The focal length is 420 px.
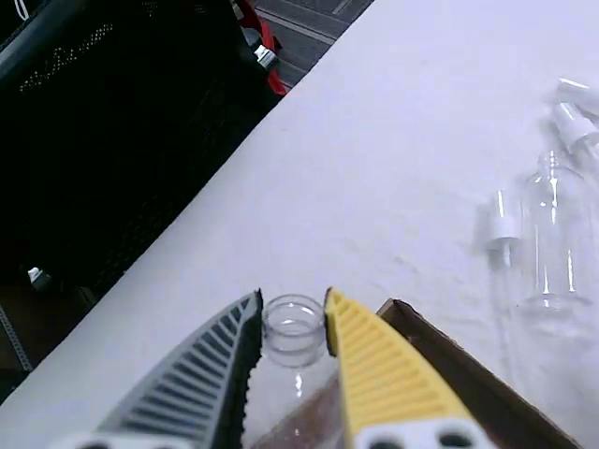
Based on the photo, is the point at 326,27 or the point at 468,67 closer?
the point at 468,67

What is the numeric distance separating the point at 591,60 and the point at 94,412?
1.761 ft

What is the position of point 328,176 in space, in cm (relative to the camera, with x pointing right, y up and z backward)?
(2.8, 4.7, -40.5)

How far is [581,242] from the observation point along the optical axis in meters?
0.309

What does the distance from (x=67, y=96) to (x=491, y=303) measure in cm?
42.7

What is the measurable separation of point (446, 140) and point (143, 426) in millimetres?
358

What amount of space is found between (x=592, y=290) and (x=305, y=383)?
0.216m

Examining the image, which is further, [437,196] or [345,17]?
[345,17]

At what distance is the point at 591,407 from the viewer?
26.7 cm

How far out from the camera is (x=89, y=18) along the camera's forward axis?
1.230 feet

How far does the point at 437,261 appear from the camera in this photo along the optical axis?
338 mm

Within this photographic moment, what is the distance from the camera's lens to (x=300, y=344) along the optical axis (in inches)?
5.32

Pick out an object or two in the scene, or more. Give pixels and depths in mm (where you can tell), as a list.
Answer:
- clear bottle (293, 326)
- cardboard box (439, 347): 290 mm

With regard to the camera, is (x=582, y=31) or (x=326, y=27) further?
(x=326, y=27)

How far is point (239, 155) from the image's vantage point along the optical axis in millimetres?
452

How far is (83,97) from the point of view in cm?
43.5

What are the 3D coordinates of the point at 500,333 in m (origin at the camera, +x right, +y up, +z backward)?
(0.143, -0.077, -0.302)

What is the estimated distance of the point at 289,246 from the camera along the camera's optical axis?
38.7 centimetres
